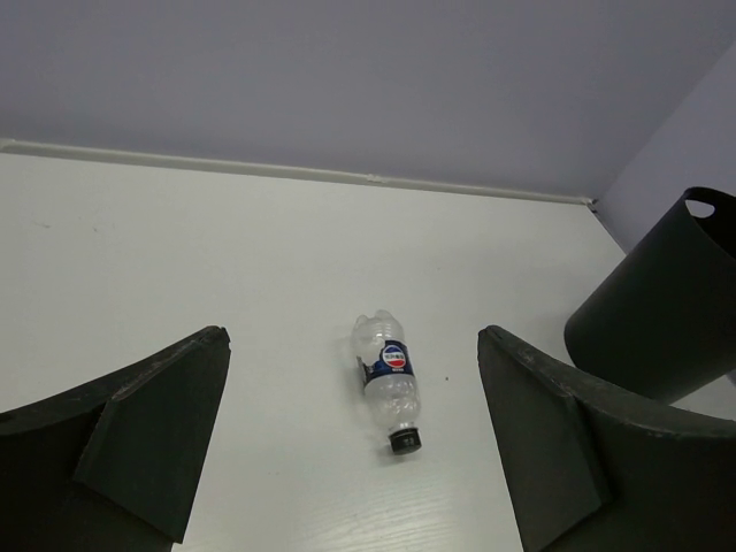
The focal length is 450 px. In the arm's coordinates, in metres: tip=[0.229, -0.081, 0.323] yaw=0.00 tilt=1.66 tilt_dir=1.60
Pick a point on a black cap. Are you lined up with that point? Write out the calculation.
Black cap: at (405, 442)
Where the gripper would land if lowered vertically: below the image
Gap right in the image ~ 0.126 m
Gap up in the image ~ 0.104 m
Image right, in the arm's axes = (cos(yaw), sin(yaw)) = (cos(0.00), sin(0.00)) = (1.000, 0.000)
Image up, in the arm's axes = (-sin(yaw), cos(yaw)) = (0.000, 1.000)
Move = gap right * image right + gap up * image up = 0.126 * (1.000, 0.000) + 0.104 * (0.000, 1.000) = (0.126, 0.104) m
Target = tip + move = (0.229, -0.081) + (0.126, 0.104) = (0.355, 0.023) m
Length of the move = sqrt(0.126**2 + 0.104**2) = 0.163 m
Lined up (within 0.02 m)? 0.163 >= 0.02, so no
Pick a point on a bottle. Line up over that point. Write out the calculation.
Bottle: at (392, 393)
Where the gripper would land if lowered vertically: below the image
Gap right in the image ~ 0.107 m
Gap up in the image ~ 0.141 m
Image right, in the arm's axes = (cos(yaw), sin(yaw)) = (cos(0.00), sin(0.00)) = (1.000, 0.000)
Image up, in the arm's axes = (-sin(yaw), cos(yaw)) = (0.000, 1.000)
Move = gap right * image right + gap up * image up = 0.107 * (1.000, 0.000) + 0.141 * (0.000, 1.000) = (0.107, 0.141) m
Target = tip + move = (0.229, -0.081) + (0.107, 0.141) = (0.336, 0.060) m
Length of the move = sqrt(0.107**2 + 0.141**2) = 0.177 m
Lined up to begin with (within 0.02 m)? 0.177 >= 0.02, so no
